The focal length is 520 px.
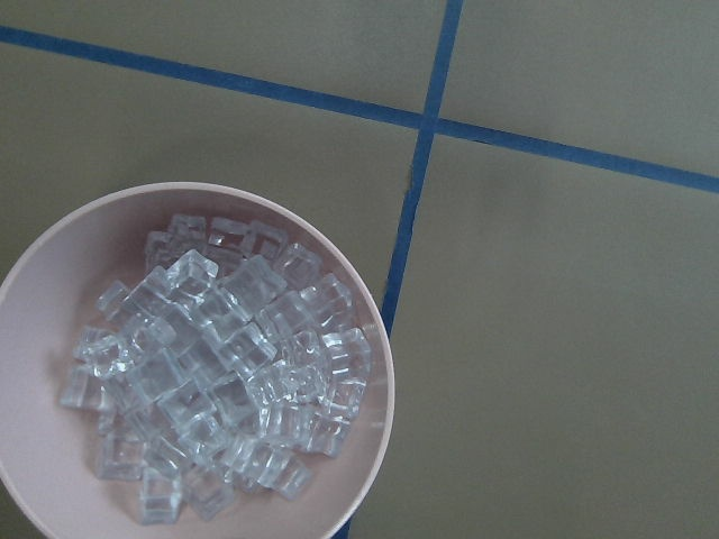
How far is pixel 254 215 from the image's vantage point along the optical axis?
0.277 m

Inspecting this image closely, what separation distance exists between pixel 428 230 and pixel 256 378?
14.4cm

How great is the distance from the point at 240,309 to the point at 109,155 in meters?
0.144

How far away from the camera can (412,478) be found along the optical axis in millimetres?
352

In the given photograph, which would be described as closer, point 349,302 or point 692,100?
point 349,302

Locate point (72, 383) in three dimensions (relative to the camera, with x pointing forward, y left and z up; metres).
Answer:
(0.297, 0.165, -0.066)

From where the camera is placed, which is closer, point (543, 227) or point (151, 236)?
point (151, 236)

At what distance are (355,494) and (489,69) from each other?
0.268 meters

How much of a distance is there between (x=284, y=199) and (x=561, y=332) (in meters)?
0.204

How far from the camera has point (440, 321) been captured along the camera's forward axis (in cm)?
34.5

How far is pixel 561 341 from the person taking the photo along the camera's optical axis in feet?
1.140

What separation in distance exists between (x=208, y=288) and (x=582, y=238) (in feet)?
0.785

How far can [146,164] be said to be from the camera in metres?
0.337

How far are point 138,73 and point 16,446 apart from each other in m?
0.229

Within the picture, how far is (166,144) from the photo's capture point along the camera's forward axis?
1.102 feet

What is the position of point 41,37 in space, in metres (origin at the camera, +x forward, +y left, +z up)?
(0.330, 0.205, 0.147)

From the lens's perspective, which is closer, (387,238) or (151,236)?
(151,236)

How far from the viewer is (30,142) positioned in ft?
1.099

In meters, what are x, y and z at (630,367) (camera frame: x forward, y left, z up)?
(0.349, -0.182, -0.067)

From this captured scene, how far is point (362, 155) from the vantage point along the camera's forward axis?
33.8cm

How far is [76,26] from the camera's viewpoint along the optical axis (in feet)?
1.086
